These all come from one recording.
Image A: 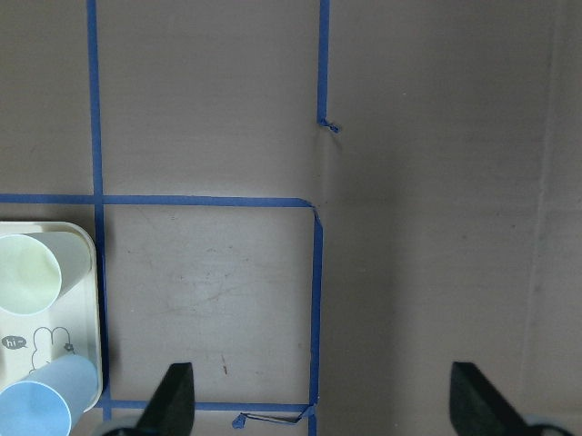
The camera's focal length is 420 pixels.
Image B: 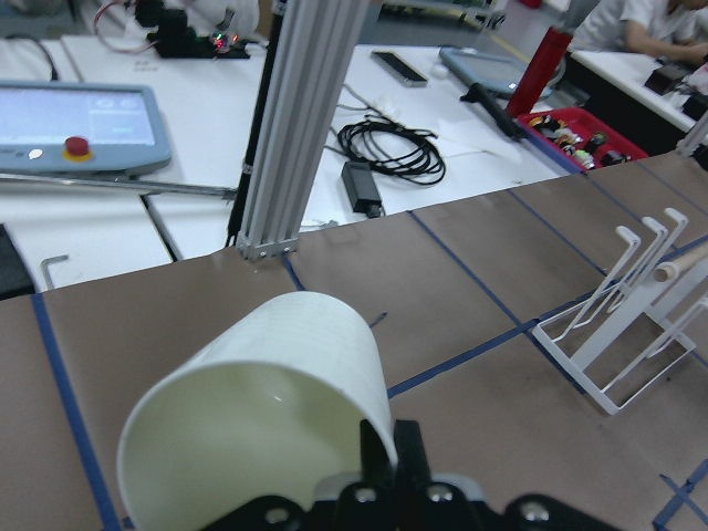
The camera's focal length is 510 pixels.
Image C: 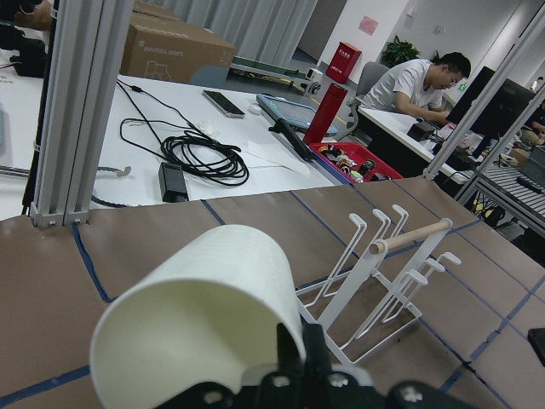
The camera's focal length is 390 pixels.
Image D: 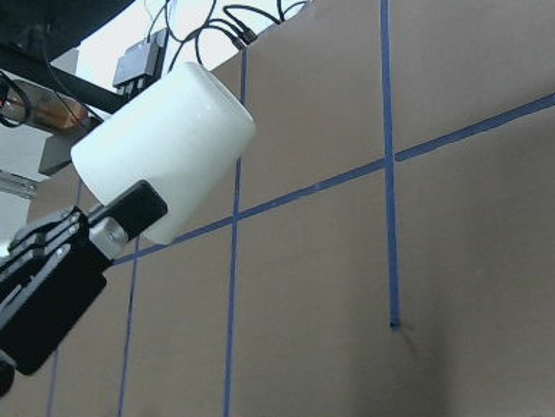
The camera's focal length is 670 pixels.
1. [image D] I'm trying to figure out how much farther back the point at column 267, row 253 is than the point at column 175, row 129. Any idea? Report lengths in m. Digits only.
0.342
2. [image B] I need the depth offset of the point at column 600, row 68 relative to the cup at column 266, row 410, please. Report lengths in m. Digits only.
1.794
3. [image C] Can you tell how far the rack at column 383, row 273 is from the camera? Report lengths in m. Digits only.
0.780
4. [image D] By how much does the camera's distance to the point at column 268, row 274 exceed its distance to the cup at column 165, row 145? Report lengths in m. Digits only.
0.333
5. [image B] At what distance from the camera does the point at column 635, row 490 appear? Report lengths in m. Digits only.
0.523
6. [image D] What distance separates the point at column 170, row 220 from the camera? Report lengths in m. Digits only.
0.413
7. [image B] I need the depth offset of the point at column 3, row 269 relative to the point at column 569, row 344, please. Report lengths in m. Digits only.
-0.110
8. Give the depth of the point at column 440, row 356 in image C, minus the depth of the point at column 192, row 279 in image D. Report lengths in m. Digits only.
-0.201
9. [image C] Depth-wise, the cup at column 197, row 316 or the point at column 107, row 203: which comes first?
cup at column 197, row 316
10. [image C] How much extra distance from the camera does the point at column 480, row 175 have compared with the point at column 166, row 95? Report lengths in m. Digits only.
0.563
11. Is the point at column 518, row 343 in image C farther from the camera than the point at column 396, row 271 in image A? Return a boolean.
True
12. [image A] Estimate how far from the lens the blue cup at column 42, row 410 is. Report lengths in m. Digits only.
0.450
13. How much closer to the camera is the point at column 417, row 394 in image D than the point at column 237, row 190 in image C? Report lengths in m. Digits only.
0.398
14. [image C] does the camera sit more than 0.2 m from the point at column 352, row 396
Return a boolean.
False
